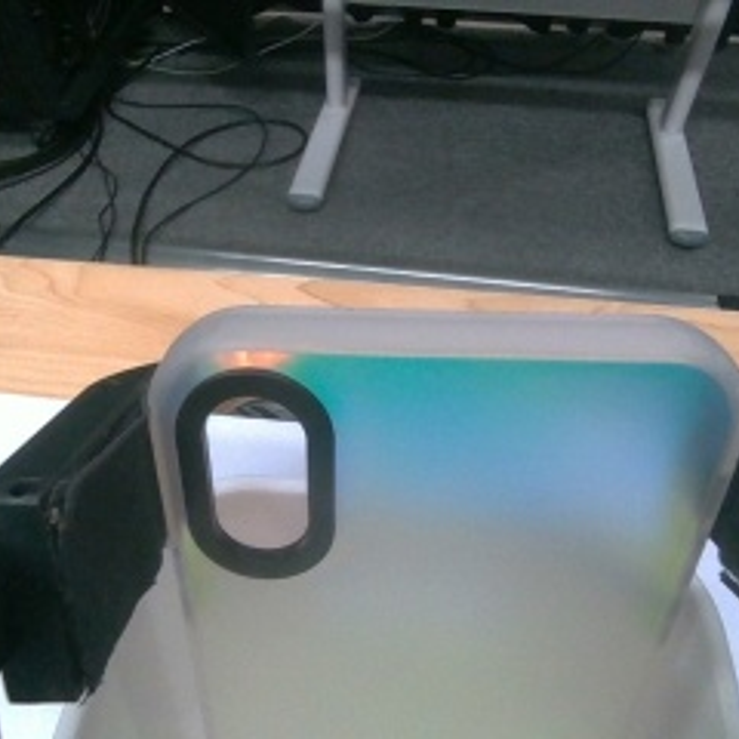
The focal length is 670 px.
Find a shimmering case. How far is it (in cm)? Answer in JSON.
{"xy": [521, 454], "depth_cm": 7.8}
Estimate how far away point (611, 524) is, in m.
0.082
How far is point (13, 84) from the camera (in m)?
1.293
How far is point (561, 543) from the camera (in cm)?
8.3
